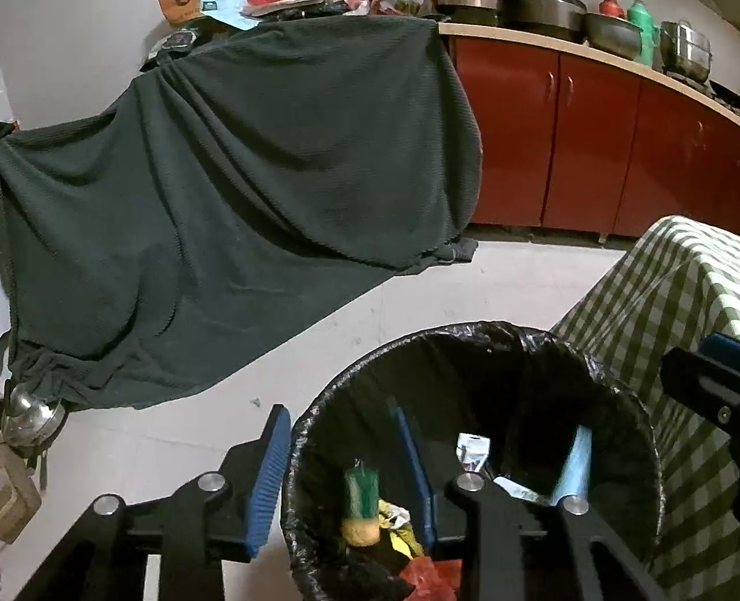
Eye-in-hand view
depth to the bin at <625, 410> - 17.8 cm
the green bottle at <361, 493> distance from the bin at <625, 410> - 17.4 cm
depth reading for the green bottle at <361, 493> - 18.0 cm
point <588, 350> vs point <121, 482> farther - Point <121, 482>
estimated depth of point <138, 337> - 96.0 cm
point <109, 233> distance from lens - 91.6 cm
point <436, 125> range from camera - 97.8 cm
